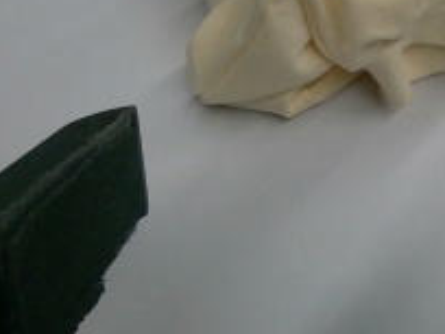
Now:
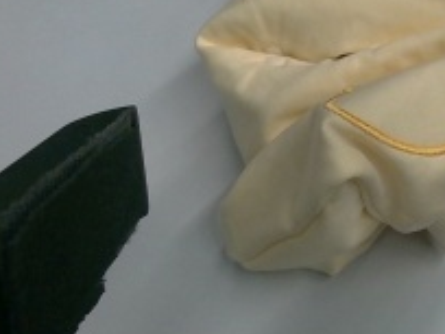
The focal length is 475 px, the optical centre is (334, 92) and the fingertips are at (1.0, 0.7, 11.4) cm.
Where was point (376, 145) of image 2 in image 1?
out of view
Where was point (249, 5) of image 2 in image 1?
out of view
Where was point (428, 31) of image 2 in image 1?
out of view
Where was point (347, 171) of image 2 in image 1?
out of view
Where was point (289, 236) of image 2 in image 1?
[241, 50]
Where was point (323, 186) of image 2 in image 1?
out of view
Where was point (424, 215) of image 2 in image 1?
[362, 38]
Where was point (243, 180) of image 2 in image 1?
[208, 21]
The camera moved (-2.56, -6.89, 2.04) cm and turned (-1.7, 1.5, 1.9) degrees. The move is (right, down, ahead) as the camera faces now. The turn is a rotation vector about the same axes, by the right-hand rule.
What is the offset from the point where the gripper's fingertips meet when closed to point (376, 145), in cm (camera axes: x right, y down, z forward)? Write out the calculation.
Same point in image 1: out of view, so can't triangulate
Estimated depth ≈ 14.9 cm
Right of the camera = (x − centre x) × depth / focal length = (376 − 334) × 14.9 / 475 = 1.3 cm
Down from the camera = (y − centre y) × depth / focal length = (145 − 92) × 14.9 / 475 = 1.7 cm
Offset = (right, down, depth) − fingertips = (1.3, 1.7, 14.9) − (1.0, 0.7, 11.4) = (0.3, 1.0, 3.5) cm
If I closed now, would that point be between the fingertips? no
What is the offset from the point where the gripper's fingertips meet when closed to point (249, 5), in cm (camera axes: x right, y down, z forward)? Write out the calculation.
Same point in image 1: out of view, so can't triangulate
Estimated depth ≈ 21.8 cm
Right of the camera = (x − centre x) × depth / focal length = (249 − 334) × 21.8 / 475 = -3.9 cm
Down from the camera = (y − centre y) × depth / focal length = (5 − 92) × 21.8 / 475 = -4.0 cm
Offset = (right, down, depth) − fingertips = (-3.9, -4.0, 21.8) − (1.0, 0.7, 11.4) = (-4.9, -4.7, 10.4) cm
If I closed now, would that point be between the fingertips? no
